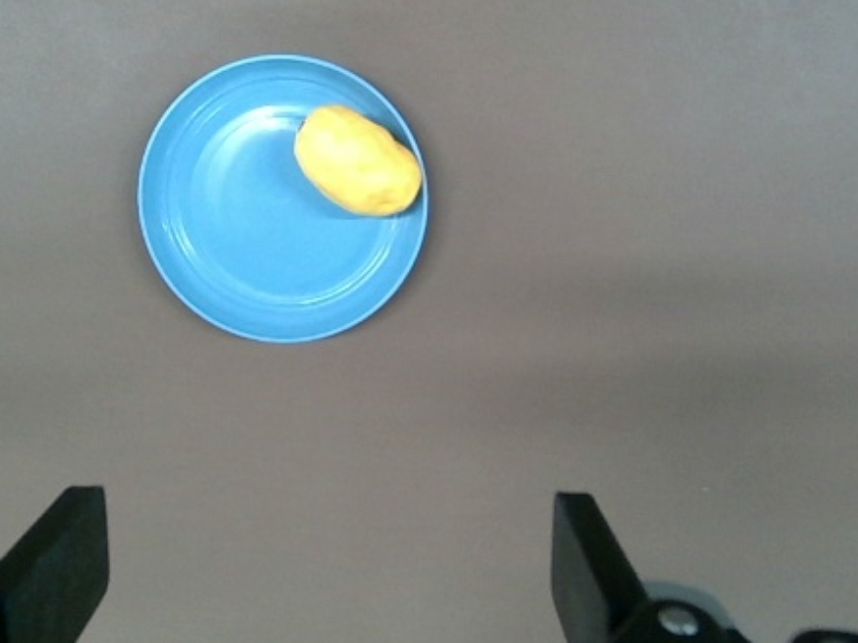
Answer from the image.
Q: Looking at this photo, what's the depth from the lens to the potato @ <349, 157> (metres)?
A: approx. 0.486 metres
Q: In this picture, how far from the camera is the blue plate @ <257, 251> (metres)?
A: approx. 0.545 metres
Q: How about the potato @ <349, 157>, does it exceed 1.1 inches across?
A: yes
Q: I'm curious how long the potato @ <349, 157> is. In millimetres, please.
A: approx. 86 millimetres
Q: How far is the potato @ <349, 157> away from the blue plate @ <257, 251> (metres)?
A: approx. 0.110 metres
